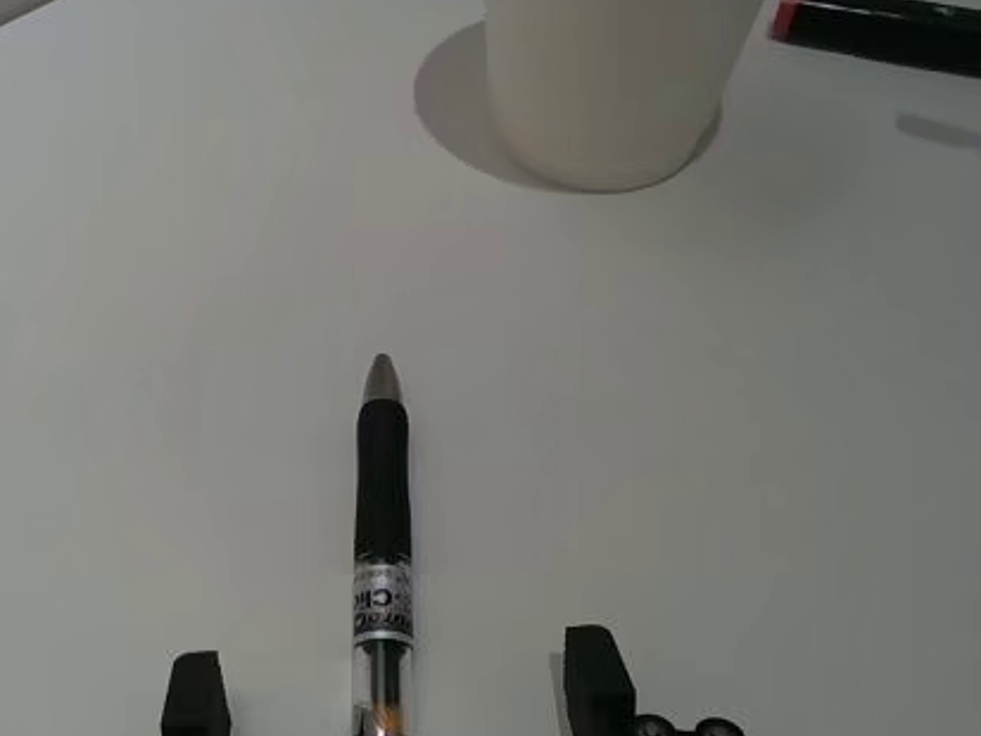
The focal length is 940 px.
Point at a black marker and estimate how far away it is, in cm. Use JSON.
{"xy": [948, 39], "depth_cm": 28.3}
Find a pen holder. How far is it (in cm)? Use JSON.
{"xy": [618, 5], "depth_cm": 21.5}
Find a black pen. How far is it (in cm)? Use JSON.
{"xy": [385, 528], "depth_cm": 19.5}
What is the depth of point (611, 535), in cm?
20.5
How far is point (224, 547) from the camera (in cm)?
20.3
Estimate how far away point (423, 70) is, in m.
0.30
